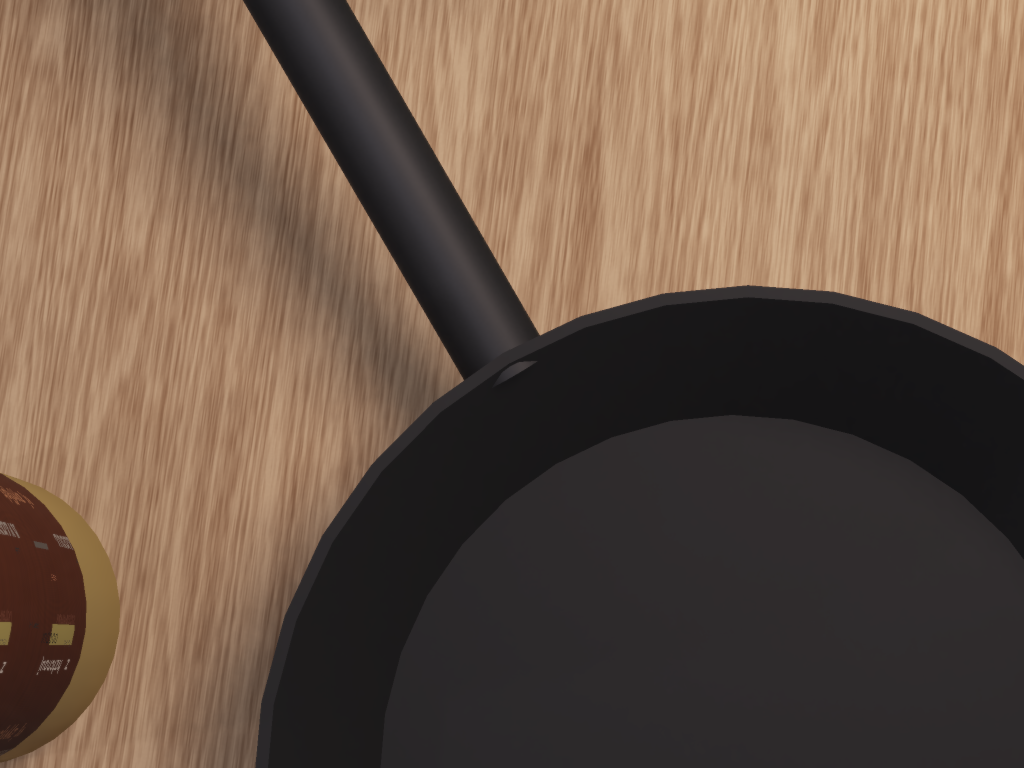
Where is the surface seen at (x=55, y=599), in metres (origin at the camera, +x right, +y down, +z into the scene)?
(-0.103, 0.048, 0.426)

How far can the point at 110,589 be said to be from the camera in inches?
19.22

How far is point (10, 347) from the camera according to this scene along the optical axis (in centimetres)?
50.6

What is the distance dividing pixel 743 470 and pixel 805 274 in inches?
2.22

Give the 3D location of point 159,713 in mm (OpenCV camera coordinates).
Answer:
(-92, 86, 493)

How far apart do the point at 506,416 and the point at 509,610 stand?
0.054 metres

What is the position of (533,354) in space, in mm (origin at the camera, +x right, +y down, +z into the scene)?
(5, -7, 461)

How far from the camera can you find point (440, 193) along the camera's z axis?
0.460m

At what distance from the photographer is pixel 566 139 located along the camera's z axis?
20.24 inches

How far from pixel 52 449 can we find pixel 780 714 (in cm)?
20.3

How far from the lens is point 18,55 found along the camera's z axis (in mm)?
517

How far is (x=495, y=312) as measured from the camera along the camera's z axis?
18.14 inches

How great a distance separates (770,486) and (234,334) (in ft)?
0.485

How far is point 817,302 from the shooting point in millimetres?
462

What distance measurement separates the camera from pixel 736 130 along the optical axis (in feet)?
1.688

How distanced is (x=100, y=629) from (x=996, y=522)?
232 mm

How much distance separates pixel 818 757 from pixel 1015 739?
0.168 ft

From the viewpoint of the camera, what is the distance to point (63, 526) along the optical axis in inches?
18.21
